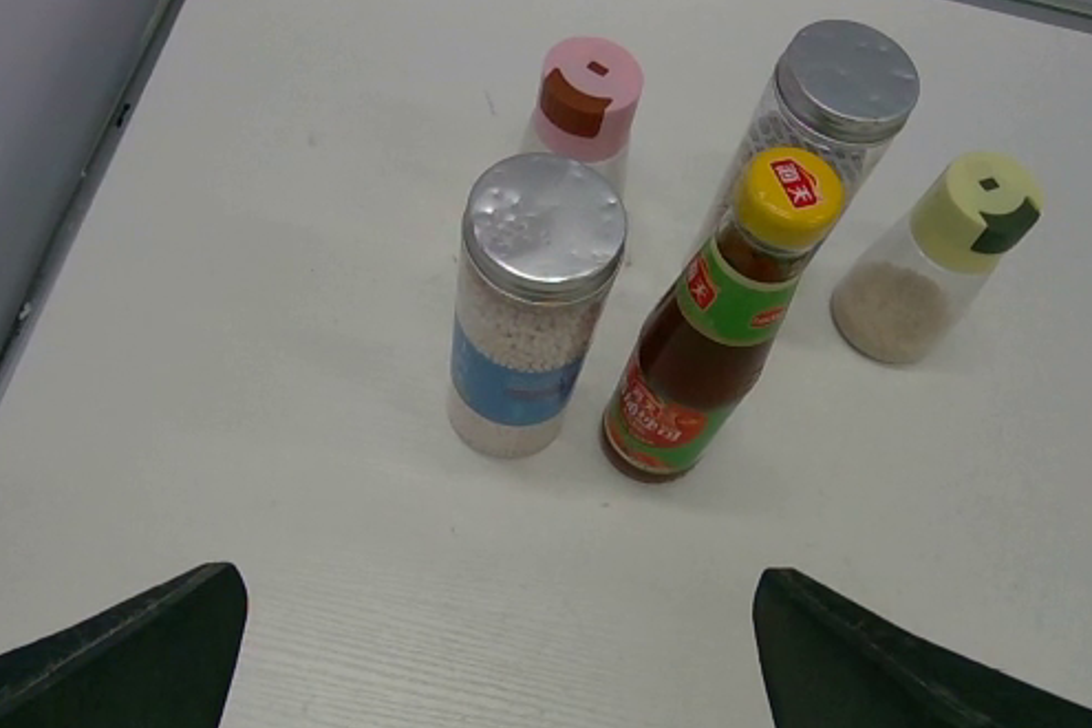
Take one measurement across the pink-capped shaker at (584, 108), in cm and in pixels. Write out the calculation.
Physical size ≈ 4.2 cm
Endpoints: (539, 97), (631, 120)
Size in pixels = √((631 - 539)² + (120 - 97)²) = 95 px
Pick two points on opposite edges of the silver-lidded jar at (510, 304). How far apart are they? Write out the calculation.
Physical size ≈ 5.2 cm
Endpoints: (458, 300), (601, 311)
Size in pixels = √((601 - 458)² + (311 - 300)²) = 143 px
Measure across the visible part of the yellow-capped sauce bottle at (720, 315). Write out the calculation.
Physical size ≈ 4.3 cm
Endpoints: (673, 284), (771, 348)
Size in pixels = √((771 - 673)² + (348 - 284)²) = 117 px
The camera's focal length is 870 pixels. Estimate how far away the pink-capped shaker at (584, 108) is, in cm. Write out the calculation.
Depth = focal length · physical size / size in pixels = 870 · 4.2 / 95 = 38.5 cm
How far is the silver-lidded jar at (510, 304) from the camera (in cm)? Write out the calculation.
Depth = focal length · physical size / size in pixels = 870 · 5.2 / 143 = 31.6 cm
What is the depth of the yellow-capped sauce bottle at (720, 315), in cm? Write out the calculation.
Depth = focal length · physical size / size in pixels = 870 · 4.3 / 117 = 32.0 cm
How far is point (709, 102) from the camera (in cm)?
52.4
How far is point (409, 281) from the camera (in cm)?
45.2
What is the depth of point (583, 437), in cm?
42.9
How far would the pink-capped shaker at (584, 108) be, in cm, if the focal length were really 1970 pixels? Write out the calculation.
Depth = focal length · physical size / size in pixels = 1970 · 4.2 / 95 = 87.1 cm
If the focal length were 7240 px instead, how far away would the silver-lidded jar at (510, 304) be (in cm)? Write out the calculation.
Depth = focal length · physical size / size in pixels = 7240 · 5.2 / 143 = 263.3 cm
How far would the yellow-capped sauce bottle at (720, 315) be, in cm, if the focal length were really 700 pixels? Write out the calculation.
Depth = focal length · physical size / size in pixels = 700 · 4.3 / 117 = 25.7 cm
